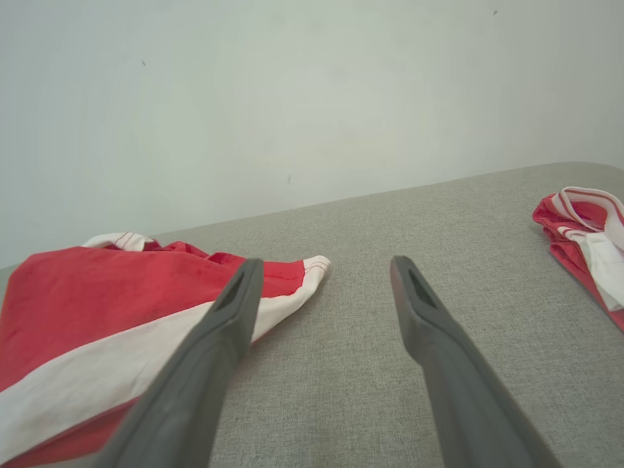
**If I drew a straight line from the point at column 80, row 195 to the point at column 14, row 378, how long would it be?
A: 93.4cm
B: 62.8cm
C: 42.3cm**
B: 62.8cm

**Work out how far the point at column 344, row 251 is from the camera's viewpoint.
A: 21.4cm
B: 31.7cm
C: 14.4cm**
B: 31.7cm

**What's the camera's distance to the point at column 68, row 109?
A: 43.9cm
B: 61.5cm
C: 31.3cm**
B: 61.5cm

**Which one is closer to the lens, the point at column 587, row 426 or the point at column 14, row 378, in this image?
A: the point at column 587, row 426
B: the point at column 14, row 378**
A: the point at column 587, row 426

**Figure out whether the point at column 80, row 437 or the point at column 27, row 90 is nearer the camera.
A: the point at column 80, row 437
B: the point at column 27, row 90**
A: the point at column 80, row 437

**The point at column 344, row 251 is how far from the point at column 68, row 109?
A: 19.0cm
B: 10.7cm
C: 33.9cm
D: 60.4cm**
D: 60.4cm

